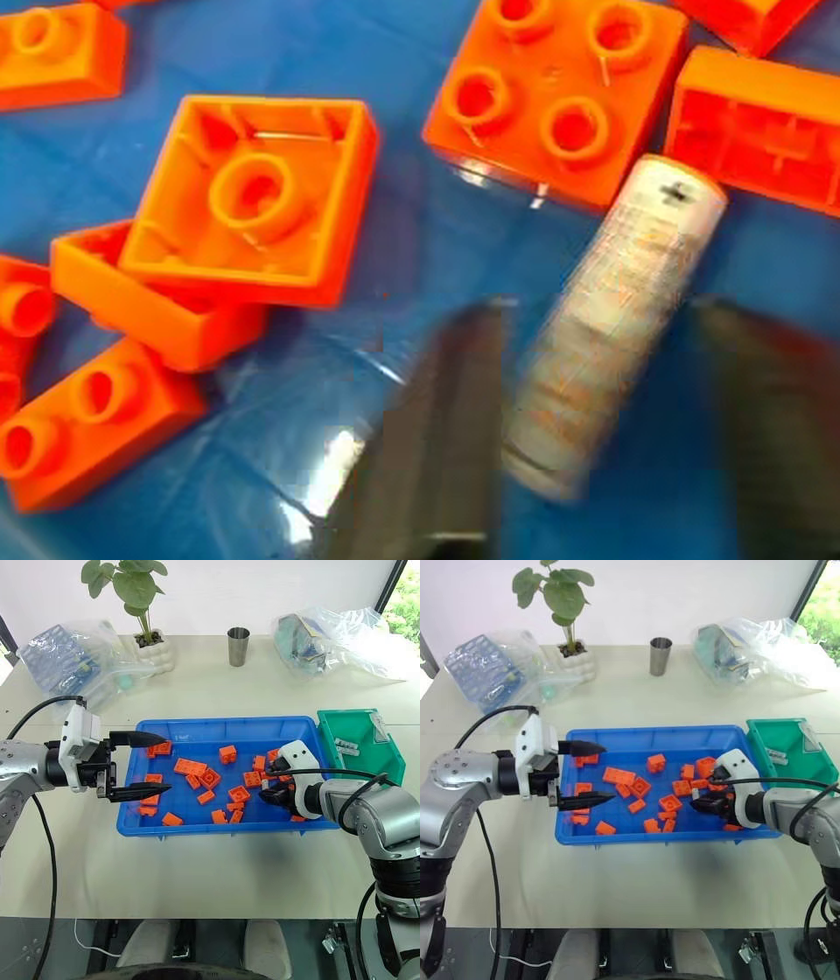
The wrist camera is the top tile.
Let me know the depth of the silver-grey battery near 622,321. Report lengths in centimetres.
About 9.9 centimetres
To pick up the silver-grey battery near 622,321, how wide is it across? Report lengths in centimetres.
About 1.5 centimetres
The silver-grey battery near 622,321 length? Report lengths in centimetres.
About 4.9 centimetres
